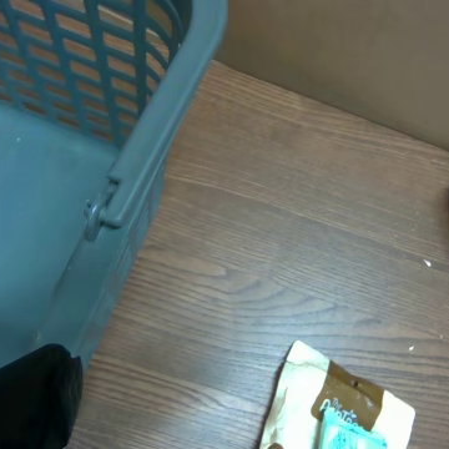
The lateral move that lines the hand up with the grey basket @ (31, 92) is 23cm left.
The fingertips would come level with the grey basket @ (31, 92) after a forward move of 33cm.
